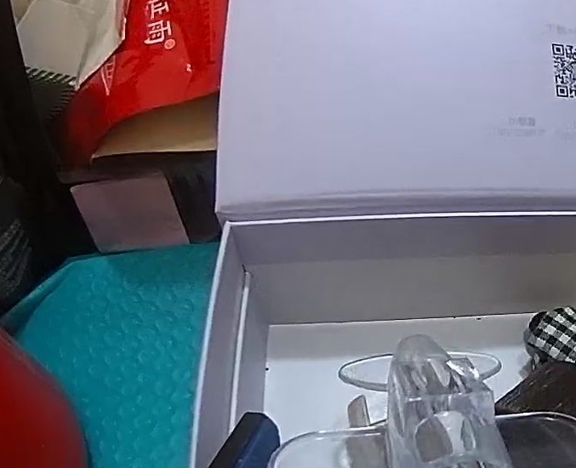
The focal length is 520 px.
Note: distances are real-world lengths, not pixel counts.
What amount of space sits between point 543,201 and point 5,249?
0.198 m

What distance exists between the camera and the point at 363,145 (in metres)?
0.146

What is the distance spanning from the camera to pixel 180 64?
16.5 centimetres

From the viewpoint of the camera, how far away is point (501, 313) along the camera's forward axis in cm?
17.4

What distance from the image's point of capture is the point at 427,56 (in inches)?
5.75

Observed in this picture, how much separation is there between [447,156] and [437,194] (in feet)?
0.037

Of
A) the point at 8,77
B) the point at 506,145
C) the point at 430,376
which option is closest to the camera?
the point at 430,376

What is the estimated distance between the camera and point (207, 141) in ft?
0.565

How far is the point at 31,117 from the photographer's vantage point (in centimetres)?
18.1

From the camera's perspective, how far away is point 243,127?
0.498 feet

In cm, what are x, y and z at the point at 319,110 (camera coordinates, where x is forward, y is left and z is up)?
(14.9, -0.8, 3.6)

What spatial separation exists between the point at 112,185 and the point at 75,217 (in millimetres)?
29

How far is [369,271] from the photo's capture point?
0.163 meters

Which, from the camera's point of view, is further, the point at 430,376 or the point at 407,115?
the point at 407,115

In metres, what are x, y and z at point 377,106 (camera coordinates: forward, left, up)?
(0.147, -0.025, 0.037)

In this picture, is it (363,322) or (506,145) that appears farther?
(363,322)

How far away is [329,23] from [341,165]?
0.046m

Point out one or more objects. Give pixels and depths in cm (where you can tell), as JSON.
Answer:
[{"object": "open white box", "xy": [234, 351], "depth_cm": 14.5}, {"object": "clear plastic hair clip", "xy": [448, 438]}, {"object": "checked bow", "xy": [573, 339], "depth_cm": 14.7}]
